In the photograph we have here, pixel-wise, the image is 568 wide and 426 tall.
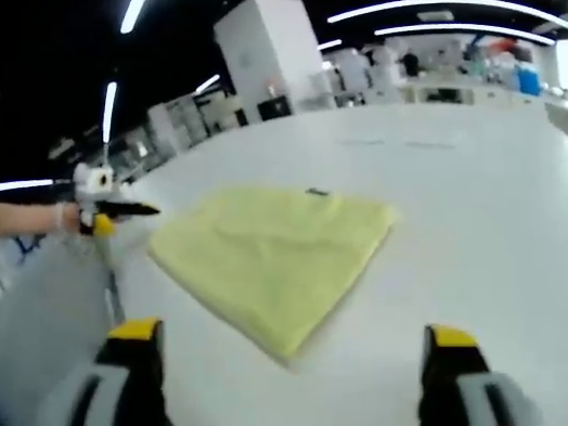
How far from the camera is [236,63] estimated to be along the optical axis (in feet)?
9.19

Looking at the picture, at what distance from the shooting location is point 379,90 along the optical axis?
2002mm

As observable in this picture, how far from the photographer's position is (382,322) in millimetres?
146

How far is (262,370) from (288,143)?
62.6cm

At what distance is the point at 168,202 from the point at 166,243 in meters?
0.27

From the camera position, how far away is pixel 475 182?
23.6cm

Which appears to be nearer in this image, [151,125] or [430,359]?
[430,359]

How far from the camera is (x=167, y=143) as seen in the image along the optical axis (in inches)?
201.22

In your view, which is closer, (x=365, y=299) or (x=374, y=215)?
(x=365, y=299)

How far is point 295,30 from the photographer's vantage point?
2.49m

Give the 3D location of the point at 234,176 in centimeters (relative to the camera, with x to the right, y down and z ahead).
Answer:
(-12.5, -9.4, 56.5)

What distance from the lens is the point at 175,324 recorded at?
8.05 inches

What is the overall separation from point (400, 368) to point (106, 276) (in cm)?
50.2

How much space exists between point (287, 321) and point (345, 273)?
0.07m

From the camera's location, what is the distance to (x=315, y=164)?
45.8cm

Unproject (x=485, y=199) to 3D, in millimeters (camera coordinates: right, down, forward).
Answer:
(251, -19, 203)

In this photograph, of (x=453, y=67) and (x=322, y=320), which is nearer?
(x=322, y=320)

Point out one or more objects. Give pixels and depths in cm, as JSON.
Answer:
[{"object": "garment", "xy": [274, 259], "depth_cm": 24.6}]
